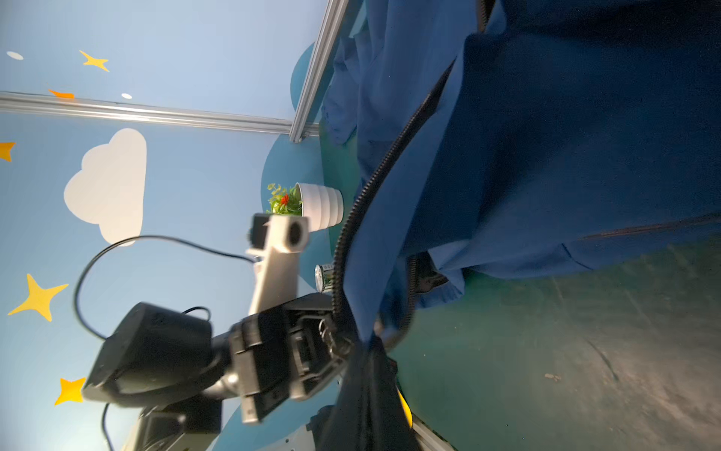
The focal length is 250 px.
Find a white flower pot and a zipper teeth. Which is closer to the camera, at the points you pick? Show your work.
White flower pot: pixel (321, 199), depth ≈ 64.8 cm
Zipper teeth: pixel (356, 210), depth ≈ 10.2 cm
Comparison: 10.2 < 64.8
Answer: zipper teeth
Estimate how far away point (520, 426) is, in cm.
24.7
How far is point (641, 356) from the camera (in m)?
0.170
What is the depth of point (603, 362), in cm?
18.9
